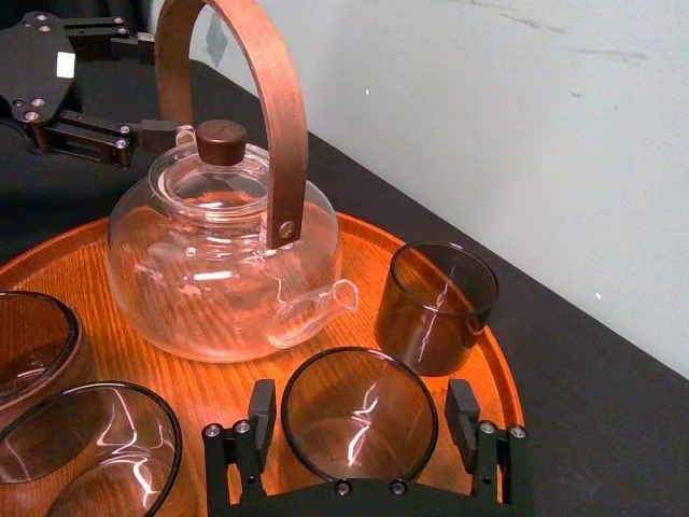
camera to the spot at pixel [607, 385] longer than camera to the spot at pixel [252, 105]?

No.

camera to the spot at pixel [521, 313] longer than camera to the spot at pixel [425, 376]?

Yes.

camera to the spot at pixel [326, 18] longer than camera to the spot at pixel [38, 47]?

Yes.

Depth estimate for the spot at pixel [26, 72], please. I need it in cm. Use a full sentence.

The image puts the spot at pixel [26, 72] at a depth of 23.4 centimetres.

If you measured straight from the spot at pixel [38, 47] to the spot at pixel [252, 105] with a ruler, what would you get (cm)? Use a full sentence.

The Euclidean distance from the spot at pixel [38, 47] to the spot at pixel [252, 105] measures 38.0 centimetres.

